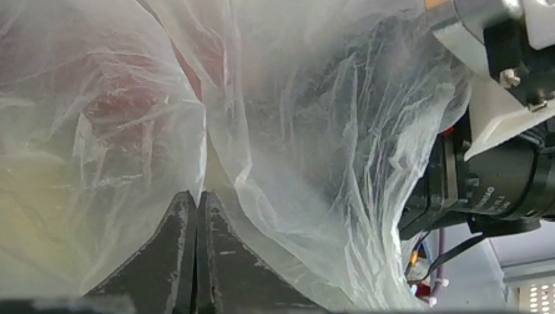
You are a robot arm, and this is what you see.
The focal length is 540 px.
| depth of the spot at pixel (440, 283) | 23.5in |
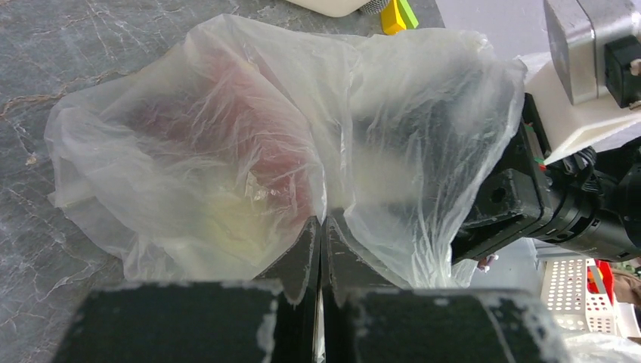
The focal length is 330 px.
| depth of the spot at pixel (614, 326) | 32.4in |
